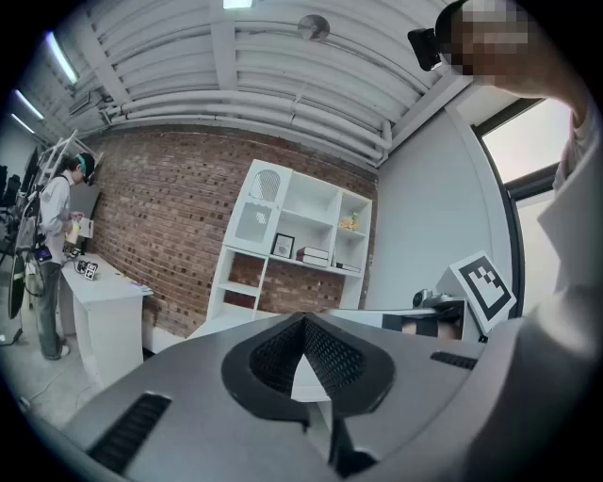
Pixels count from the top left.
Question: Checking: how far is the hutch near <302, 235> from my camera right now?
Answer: 1194 mm

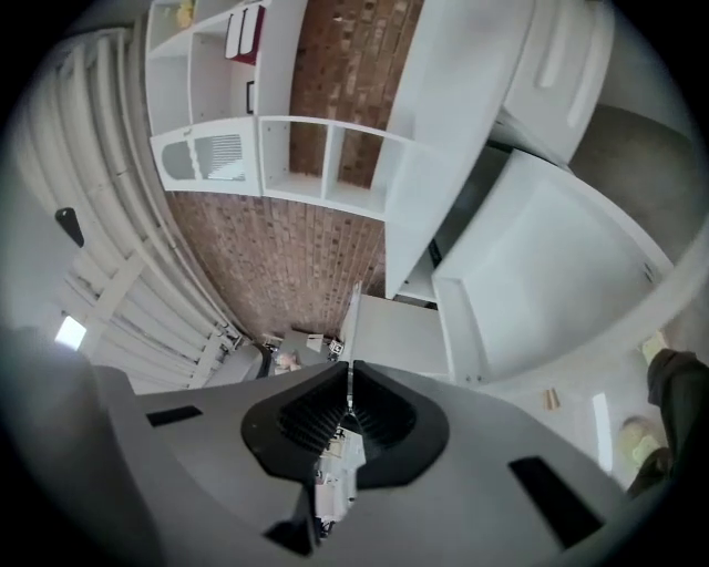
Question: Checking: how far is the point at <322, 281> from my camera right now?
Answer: 1458 mm

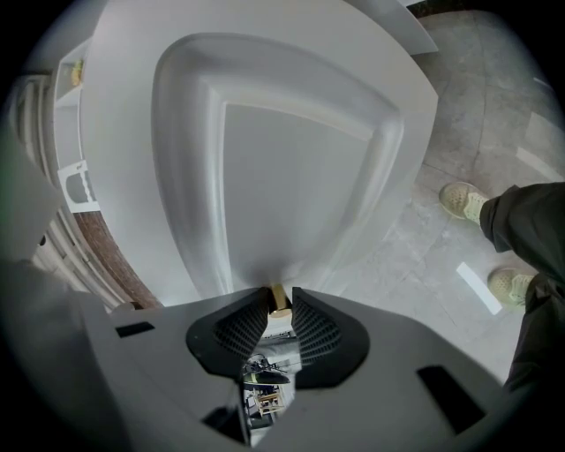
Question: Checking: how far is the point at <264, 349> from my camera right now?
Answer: 979 mm

